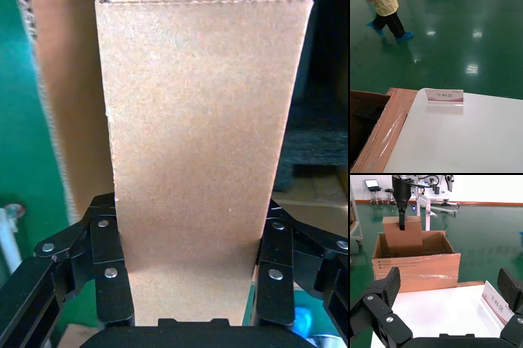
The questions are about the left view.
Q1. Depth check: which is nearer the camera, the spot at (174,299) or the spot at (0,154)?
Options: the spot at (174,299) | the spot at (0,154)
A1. the spot at (174,299)

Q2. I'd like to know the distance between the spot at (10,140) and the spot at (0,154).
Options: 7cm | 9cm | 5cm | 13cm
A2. 9cm

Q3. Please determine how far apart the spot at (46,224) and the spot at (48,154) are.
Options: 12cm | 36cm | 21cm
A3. 36cm

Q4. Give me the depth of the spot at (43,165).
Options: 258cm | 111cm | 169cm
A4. 111cm

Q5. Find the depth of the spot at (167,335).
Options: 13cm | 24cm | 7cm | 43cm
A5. 7cm

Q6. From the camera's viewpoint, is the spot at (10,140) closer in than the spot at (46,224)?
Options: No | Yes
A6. Yes

